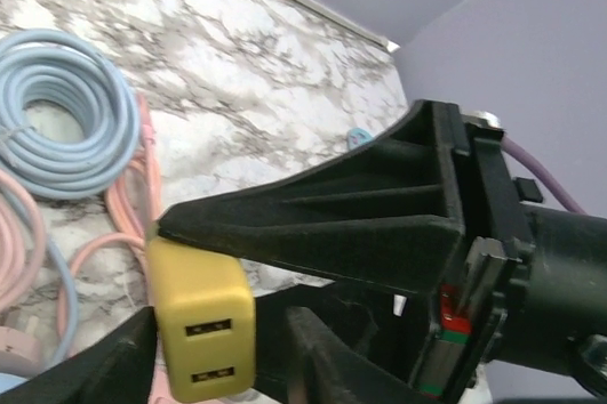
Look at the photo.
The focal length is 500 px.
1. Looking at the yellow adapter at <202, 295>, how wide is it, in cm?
Something like 2.5 cm.
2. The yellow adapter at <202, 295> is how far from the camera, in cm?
The depth is 12.7 cm.
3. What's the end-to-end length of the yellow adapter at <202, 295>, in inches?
Estimated 1.7 in.
